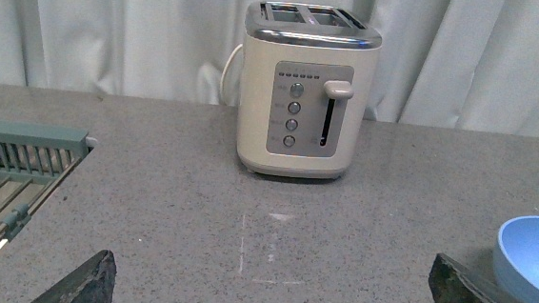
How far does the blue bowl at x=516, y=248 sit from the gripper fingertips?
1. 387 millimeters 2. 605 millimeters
1. 387 millimeters
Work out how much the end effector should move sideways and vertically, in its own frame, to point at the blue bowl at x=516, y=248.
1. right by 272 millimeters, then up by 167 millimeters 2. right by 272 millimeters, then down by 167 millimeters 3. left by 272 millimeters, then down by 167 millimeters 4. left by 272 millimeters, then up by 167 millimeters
2. right by 272 millimeters, then down by 167 millimeters
